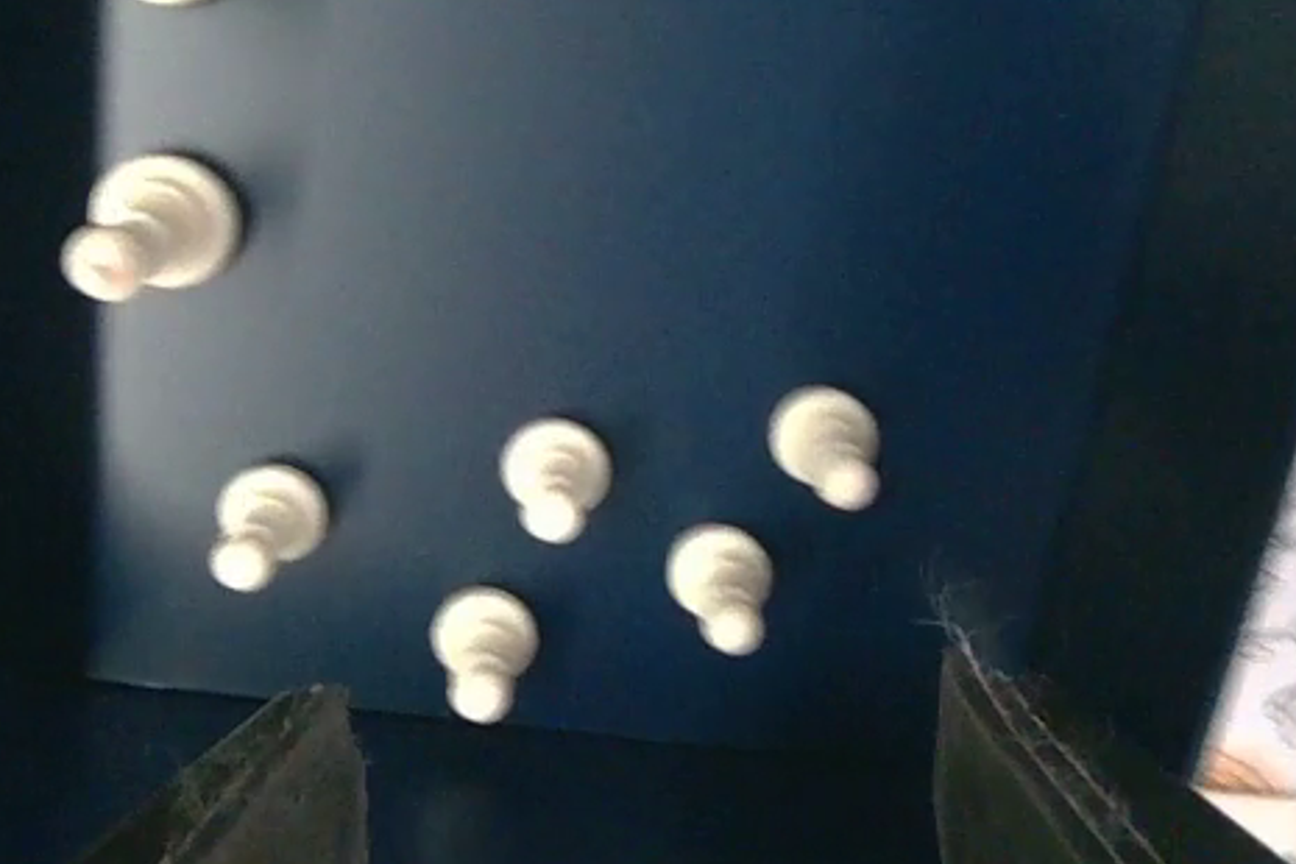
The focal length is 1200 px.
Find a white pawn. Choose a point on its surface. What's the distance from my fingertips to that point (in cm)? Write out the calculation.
Where the fingertips would meet: pixel (675, 751), depth ≈ 9.5 cm
White pawn: pixel (717, 567), depth ≈ 19.3 cm
Ahead = object depth − fingertip depth = 19.3 − 9.5 = 9.8 cm
Right of the fingertips ≈ 0.9 cm
Down from the fingertips ≈ 0.5 cm
Total distance = √(ahead² + right² + down²) = √(9.8² + 0.9² + 0.5²) = 9.9 cm
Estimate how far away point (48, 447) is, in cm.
18.9
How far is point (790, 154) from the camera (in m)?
0.18
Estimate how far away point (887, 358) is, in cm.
19.2
